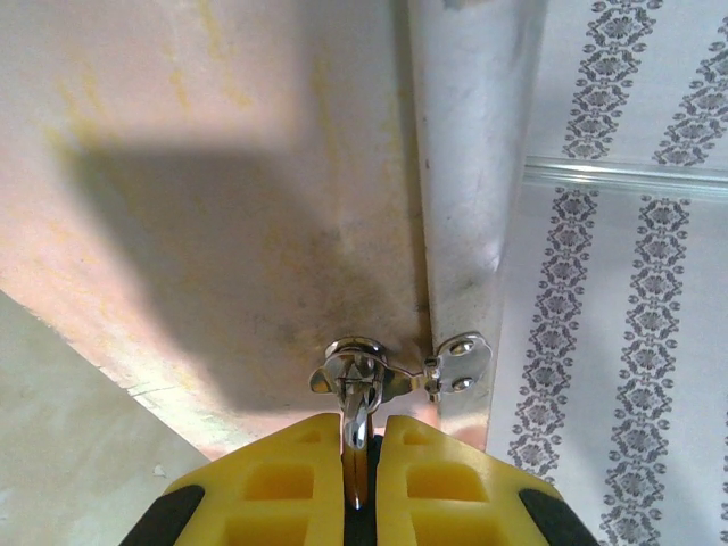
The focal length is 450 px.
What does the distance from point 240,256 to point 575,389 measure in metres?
0.72

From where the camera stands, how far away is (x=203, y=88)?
0.06 m

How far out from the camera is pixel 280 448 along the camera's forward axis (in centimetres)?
7.6

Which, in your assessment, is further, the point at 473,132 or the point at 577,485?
the point at 577,485

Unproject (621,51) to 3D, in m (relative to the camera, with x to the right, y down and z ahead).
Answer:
(0.335, -0.284, 0.558)

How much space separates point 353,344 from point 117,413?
15.4 cm

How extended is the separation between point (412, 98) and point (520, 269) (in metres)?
0.76

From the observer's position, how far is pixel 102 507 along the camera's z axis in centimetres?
19.4

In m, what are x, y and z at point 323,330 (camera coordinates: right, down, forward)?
(-0.006, 0.011, 0.088)

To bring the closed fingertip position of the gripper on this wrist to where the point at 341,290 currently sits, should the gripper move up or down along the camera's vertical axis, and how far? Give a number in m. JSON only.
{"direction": "up", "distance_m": 0.032}

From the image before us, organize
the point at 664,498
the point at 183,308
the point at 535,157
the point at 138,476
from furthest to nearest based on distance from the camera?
the point at 535,157 > the point at 664,498 > the point at 138,476 > the point at 183,308

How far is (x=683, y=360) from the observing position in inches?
25.59

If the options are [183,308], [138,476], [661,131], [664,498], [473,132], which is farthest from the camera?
[661,131]

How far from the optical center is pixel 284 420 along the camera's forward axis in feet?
0.39

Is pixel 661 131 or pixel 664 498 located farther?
pixel 661 131

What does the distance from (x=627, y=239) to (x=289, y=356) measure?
0.79 meters

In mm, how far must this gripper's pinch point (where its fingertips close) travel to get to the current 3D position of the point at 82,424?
141

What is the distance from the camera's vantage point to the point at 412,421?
86 mm

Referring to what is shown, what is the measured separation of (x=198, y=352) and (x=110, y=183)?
43 millimetres

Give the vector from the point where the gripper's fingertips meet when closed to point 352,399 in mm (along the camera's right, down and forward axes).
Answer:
(-2, -12, -13)

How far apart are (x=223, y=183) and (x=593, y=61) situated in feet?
2.20

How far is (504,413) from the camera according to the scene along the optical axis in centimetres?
69.5

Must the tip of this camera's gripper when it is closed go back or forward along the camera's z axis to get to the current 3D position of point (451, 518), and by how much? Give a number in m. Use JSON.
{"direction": "back", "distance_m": 0.035}

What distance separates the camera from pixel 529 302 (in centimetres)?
74.3

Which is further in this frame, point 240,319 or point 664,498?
point 664,498

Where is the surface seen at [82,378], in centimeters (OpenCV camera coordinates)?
(-10.7, 4.0, 17.4)

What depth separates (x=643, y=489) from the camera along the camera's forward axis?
0.61 metres
